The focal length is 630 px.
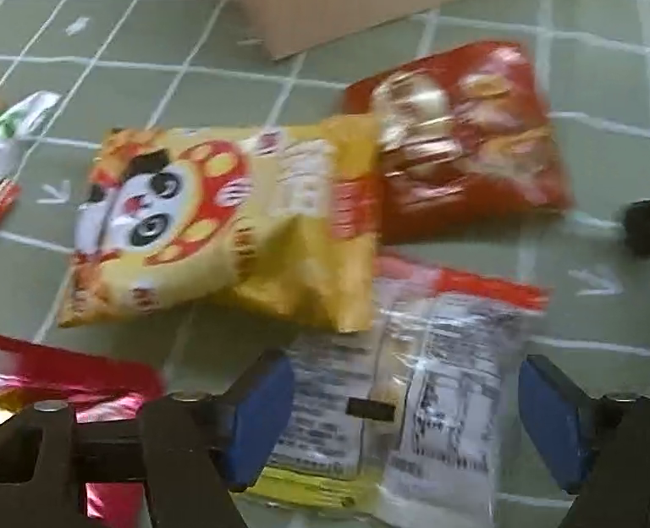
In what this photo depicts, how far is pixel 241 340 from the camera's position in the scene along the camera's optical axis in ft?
0.621

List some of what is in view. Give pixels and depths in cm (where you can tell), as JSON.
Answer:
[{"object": "yellow panda bag", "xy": [223, 223], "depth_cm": 17.2}, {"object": "clear wrapped snack", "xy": [424, 402]}]

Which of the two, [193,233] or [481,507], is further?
[193,233]

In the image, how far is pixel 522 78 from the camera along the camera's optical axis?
8.44 inches

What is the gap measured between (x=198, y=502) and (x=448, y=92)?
178 mm

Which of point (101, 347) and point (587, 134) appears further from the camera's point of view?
point (587, 134)

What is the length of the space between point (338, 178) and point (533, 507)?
0.345ft

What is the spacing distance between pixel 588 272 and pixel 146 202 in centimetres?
13.8

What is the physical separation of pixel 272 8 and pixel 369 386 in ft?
0.489

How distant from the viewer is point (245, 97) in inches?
9.62

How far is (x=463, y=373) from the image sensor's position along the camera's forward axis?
163mm

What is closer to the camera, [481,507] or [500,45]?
[481,507]

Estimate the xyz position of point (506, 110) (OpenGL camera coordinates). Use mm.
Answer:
(62, 53, -208)

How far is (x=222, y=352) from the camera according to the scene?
0.188 m

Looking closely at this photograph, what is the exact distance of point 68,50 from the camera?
277mm

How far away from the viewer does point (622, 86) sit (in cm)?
22.9

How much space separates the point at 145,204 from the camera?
18.6 cm

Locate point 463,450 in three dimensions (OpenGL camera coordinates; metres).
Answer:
(0.035, -0.048, -0.155)
